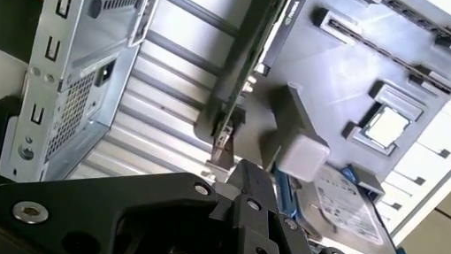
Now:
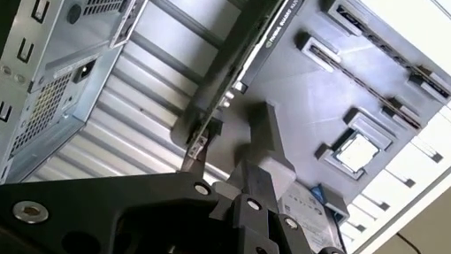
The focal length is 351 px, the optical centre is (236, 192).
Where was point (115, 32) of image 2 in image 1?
[132, 30]
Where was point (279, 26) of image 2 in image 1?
[297, 0]
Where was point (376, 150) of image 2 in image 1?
[406, 121]
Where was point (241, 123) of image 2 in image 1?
[264, 110]
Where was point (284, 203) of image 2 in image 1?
[317, 186]
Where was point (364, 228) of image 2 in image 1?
[400, 206]
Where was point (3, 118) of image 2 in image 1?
[36, 120]
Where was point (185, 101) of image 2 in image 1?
[205, 94]
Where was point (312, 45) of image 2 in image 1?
[331, 19]
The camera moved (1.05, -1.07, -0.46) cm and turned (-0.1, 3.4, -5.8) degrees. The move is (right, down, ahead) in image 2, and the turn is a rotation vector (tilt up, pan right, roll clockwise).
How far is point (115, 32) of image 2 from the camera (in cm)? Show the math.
Match in image 1: (132, 30)
Lens distortion: small
Without the rotation = (132, 30) rotated by (0.1, -3.4, 5.8) degrees = (126, 15)
Parallax in y = 15 - 32 = -17 px
Pixels from centre = 15 - 192 = -177 px
Depth = (focal length * move down - pixels from centre * move ahead) / parallax = (351 * (-1.07) - (-177) * (-0.46)) / (-17) = (-375.57 - 81.42) / (-17) = -456.99 / (-17) = 26.9 cm
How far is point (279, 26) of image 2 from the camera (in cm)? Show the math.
Match in image 1: (297, 0)
Lens distortion: small
Without the rotation = (297, 0) rotated by (0.1, -3.4, 5.8) degrees = (295, 7)
Parallax in y = 7 - 26 = -19 px
Pixels from centre = 7 - 192 = -185 px
Depth = (focal length * move down - pixels from centre * move ahead) / parallax = (351 * (-1.07) - (-185) * (-0.46)) / (-19) = (-375.57 - 85.1) / (-19) = -460.67 / (-19) = 24.2 cm
